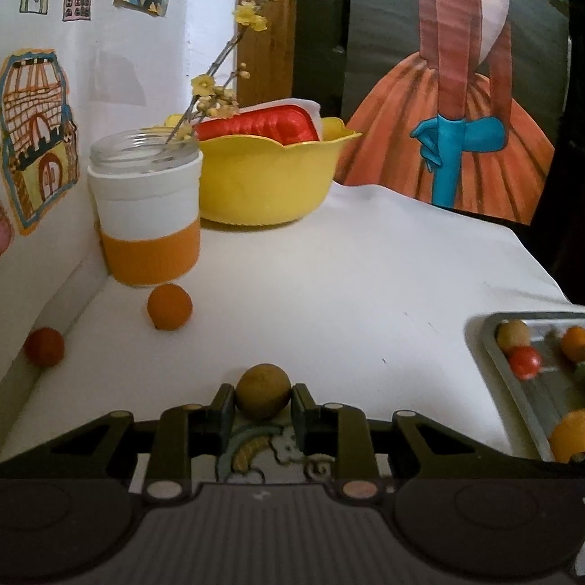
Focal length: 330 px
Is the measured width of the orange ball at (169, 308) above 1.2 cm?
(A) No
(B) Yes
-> B
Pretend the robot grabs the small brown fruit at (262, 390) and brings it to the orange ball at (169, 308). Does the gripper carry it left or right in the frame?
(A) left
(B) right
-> A
